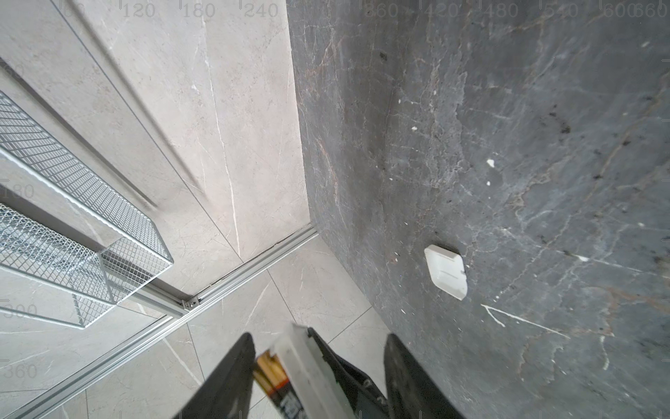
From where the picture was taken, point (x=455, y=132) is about 183 mm away.
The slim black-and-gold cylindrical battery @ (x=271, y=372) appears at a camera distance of 77 mm.
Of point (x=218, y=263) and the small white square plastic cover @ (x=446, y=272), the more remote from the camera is point (x=218, y=263).
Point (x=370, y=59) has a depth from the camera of 221 mm.
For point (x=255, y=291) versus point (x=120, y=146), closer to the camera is point (x=120, y=146).
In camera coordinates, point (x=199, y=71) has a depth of 316 mm.
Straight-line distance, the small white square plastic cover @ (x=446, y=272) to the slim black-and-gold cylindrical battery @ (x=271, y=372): 239 mm.
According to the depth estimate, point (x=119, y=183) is 350 mm from the camera.
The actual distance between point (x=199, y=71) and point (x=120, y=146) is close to 144 mm.
